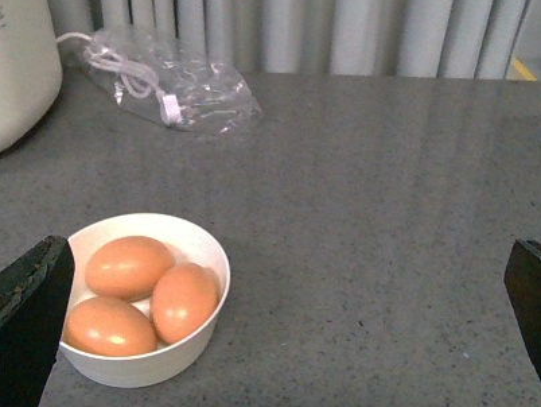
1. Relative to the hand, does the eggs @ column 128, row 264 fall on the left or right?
left
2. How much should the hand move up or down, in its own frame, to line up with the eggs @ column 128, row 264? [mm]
down 181 millimetres
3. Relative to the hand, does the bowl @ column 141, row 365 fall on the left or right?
left
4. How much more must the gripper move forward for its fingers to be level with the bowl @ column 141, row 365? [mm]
114 millimetres
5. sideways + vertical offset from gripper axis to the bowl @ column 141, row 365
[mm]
left 60 millimetres; down 187 millimetres
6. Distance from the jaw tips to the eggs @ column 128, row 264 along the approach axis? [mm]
185 millimetres
